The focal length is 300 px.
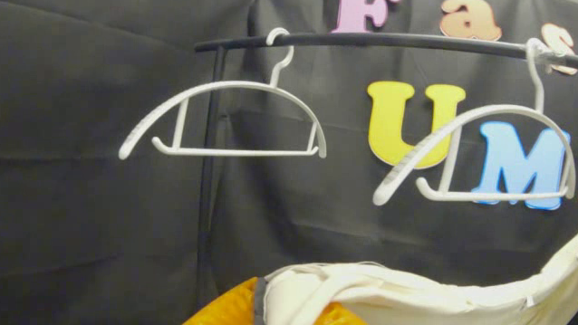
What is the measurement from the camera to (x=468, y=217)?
68.8cm

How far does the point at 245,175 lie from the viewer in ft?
3.18

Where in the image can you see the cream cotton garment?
(414, 310)

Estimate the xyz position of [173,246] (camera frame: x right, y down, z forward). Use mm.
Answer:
(-362, 315, 842)

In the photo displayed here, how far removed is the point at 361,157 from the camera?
84.2 centimetres

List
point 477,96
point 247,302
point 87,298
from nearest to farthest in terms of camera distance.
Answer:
point 247,302, point 87,298, point 477,96

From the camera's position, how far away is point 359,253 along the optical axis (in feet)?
2.63

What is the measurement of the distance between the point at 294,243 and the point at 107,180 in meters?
0.59

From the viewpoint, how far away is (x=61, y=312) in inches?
19.99

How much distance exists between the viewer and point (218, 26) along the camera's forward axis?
36.68 inches

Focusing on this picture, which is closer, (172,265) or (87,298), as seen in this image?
(87,298)

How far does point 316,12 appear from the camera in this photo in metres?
1.05

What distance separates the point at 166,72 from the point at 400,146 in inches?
29.42

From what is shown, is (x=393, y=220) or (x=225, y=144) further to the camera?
(x=225, y=144)

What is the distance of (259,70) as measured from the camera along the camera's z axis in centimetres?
102.2

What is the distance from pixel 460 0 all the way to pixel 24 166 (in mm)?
1507

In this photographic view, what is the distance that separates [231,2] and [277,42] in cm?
84.0

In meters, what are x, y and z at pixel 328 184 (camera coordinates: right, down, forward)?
(0.119, 0.075, 0.864)
